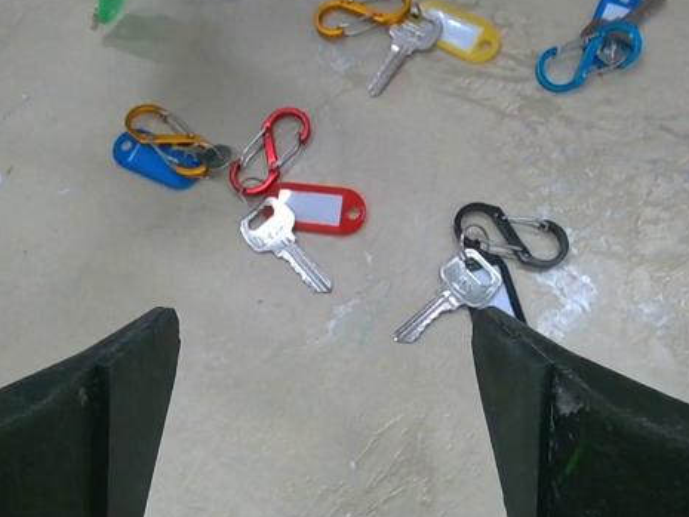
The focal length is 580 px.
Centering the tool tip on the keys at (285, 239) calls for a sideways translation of 1.9 cm to the left.
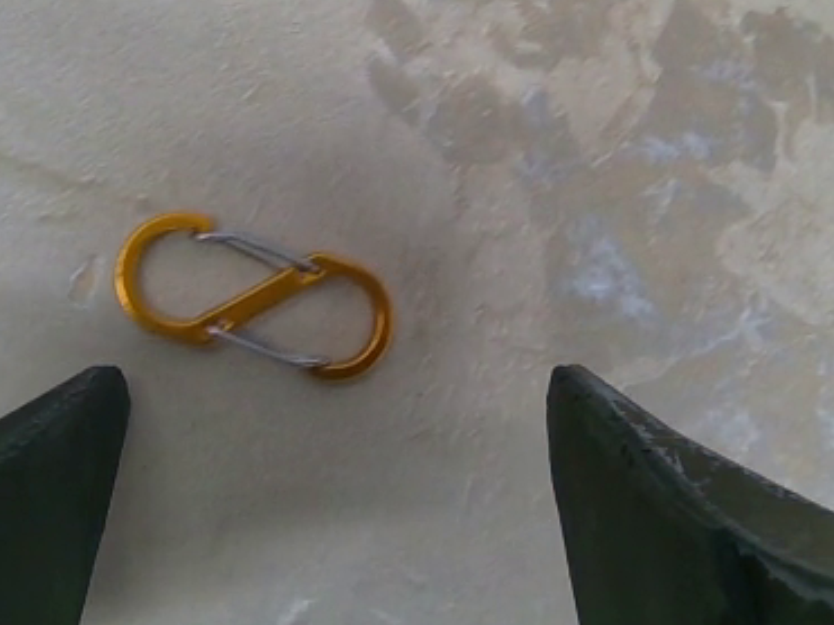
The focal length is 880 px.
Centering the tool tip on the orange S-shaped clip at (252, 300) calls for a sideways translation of 1.5 cm to the left.
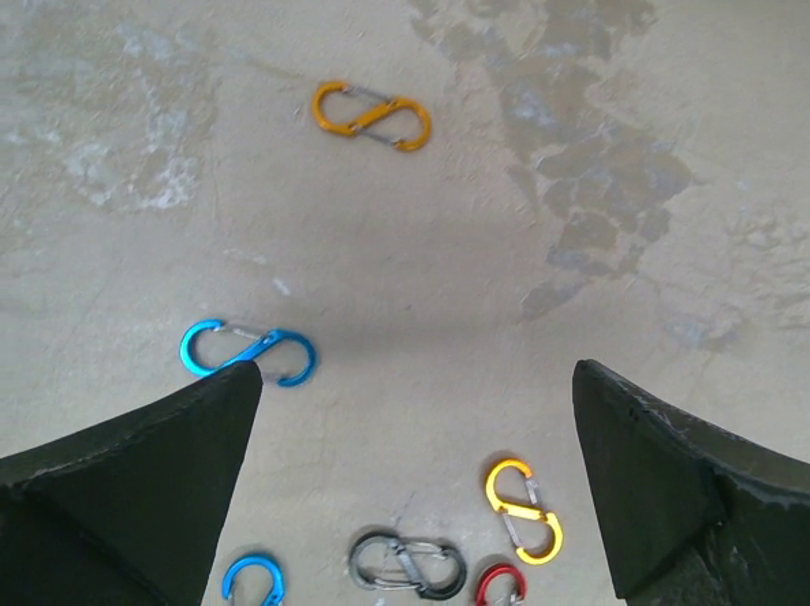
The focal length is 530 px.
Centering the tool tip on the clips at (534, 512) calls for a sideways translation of 4.9 cm to the right.
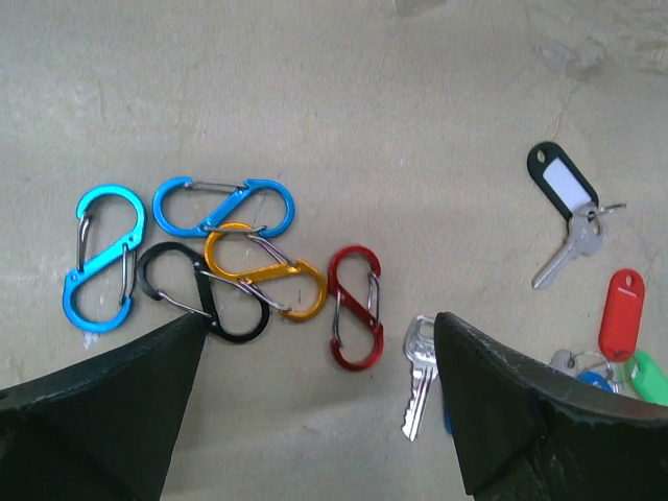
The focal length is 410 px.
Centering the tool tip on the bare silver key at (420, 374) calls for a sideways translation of 4.3 cm to the right.
